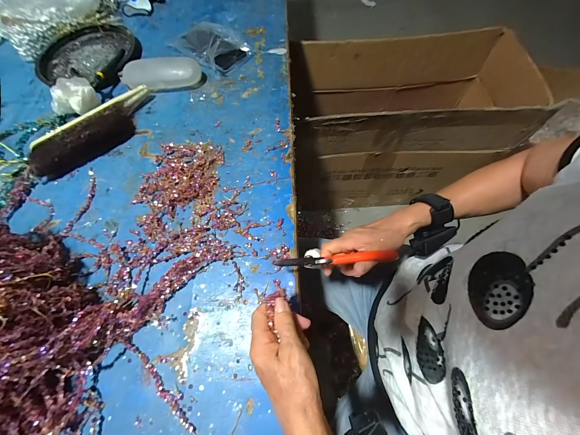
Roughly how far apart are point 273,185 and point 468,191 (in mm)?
296

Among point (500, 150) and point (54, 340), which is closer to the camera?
point (54, 340)

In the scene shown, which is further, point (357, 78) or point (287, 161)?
point (357, 78)

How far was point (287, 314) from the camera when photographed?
10.52 inches

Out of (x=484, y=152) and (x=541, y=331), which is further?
(x=484, y=152)

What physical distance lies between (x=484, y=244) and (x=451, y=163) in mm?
782

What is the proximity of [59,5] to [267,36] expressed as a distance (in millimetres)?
527

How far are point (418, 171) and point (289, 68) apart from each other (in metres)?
0.63

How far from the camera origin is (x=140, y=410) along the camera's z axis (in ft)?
0.98

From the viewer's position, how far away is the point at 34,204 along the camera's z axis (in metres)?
0.43

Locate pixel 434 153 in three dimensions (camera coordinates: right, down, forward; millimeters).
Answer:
(486, -215, 823)

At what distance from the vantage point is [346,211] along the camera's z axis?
3.800 feet

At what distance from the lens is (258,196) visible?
16.12 inches

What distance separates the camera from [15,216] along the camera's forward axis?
16.63 inches

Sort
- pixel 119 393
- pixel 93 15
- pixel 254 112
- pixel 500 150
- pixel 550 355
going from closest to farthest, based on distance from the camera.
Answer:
pixel 550 355 → pixel 119 393 → pixel 254 112 → pixel 93 15 → pixel 500 150

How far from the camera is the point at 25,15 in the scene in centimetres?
60.8

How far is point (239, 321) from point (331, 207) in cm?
88.3

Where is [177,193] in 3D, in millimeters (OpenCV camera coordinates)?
(-184, -39, 399)

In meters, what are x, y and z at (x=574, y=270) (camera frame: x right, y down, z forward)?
(0.192, 0.036, 0.165)

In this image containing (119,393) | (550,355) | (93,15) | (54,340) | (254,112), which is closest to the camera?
(550,355)

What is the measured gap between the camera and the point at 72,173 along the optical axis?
1.485 feet

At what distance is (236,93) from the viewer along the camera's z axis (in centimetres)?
51.5

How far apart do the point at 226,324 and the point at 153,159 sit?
0.33 meters
